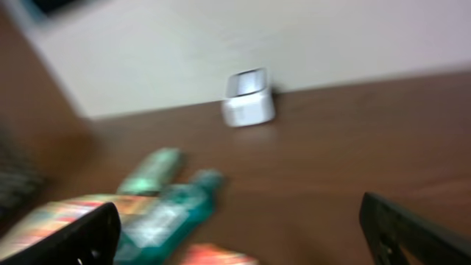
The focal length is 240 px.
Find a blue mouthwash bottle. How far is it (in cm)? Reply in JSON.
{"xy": [152, 235], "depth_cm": 29.3}
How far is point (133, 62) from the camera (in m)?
0.73
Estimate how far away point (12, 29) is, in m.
0.80
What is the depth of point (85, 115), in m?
0.97
